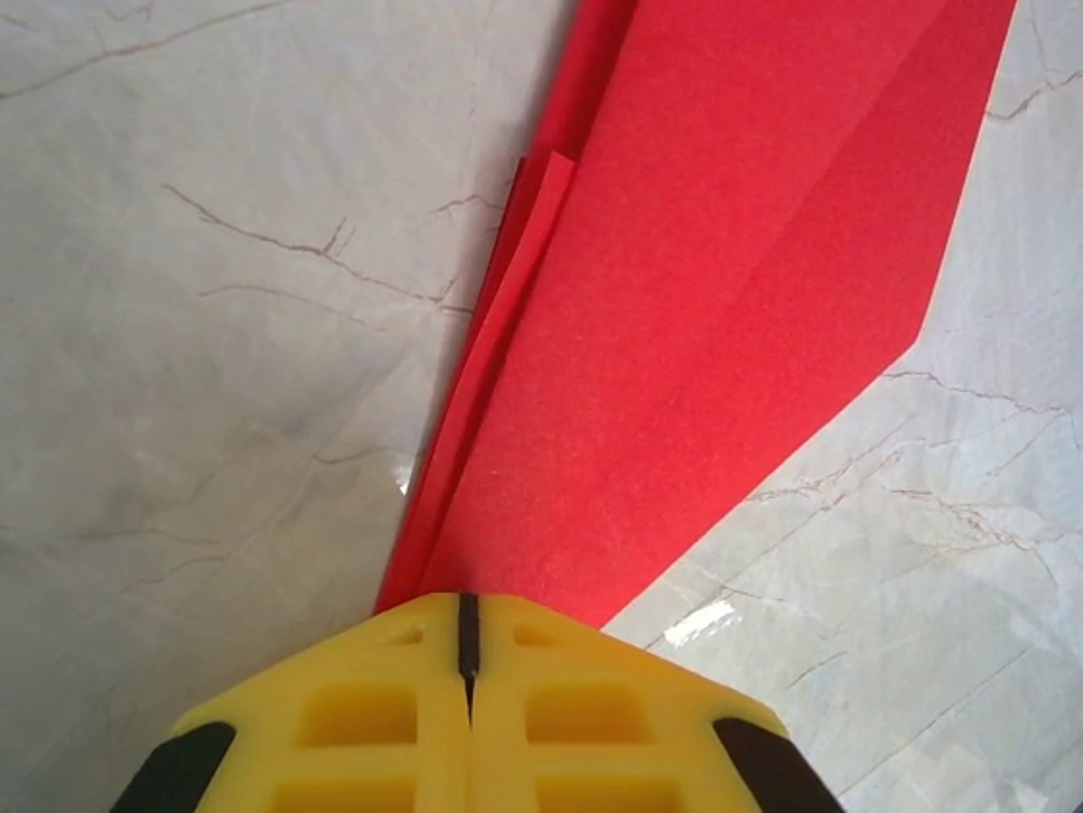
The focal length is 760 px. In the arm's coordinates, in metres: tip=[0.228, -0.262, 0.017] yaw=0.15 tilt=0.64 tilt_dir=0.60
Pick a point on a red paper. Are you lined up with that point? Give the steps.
Red paper: at (738, 267)
Where the gripper would land if it went straight down: (456, 627)
Gap right in the picture ≈ 0.046 m
Gap up in the picture ≈ 0.044 m
Picture right, in the arm's axes = (cos(yaw), sin(yaw)) = (cos(0.15), sin(0.15)) = (0.989, 0.149)
Picture up, in the arm's axes = (-sin(yaw), cos(yaw)) = (-0.149, 0.989)
Move = gap right × picture right + gap up × picture up = 0.046 × (0.989, 0.149) + 0.044 × (-0.149, 0.989) = (0.039, 0.050) m
New position = tip + move = (0.228, -0.262) + (0.039, 0.050) = (0.267, -0.212) m
Length of the move = √(0.039² + 0.050²) = 0.063 m
Lined up (within 0.02 m)? 0.063 ≥ 0.02, so no
